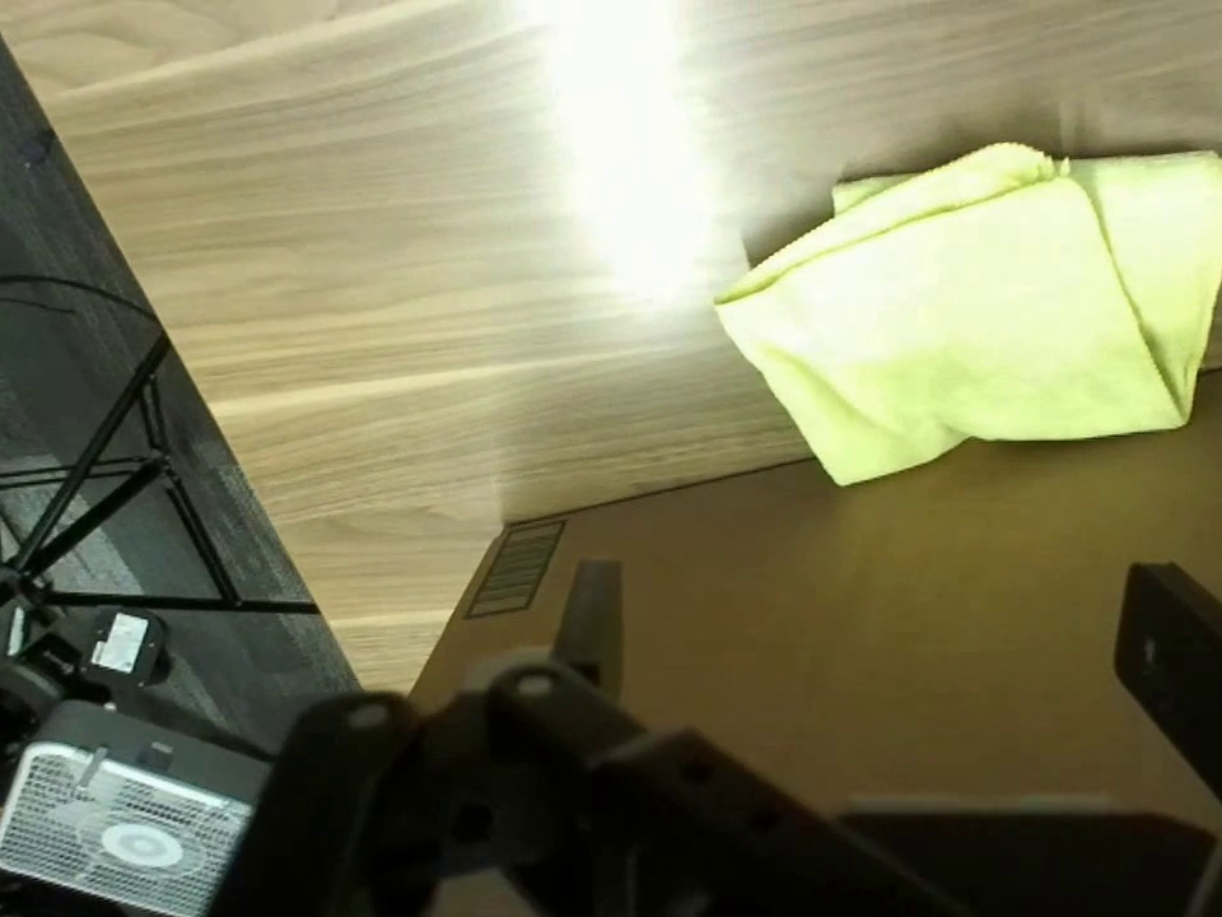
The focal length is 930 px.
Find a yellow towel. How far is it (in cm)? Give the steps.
Location: (984, 310)
Opposite edges: (963, 158), (1011, 438)
Size in the image = √((1011 - 963)² + (438 - 158)²) = 284 px
Real size ≈ 12.3 cm
Depth = focal length · real size / size in the image = 930 · 12.3 / 284 = 40.3 cm
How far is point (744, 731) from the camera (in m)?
0.34
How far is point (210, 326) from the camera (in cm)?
50.8
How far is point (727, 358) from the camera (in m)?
0.47
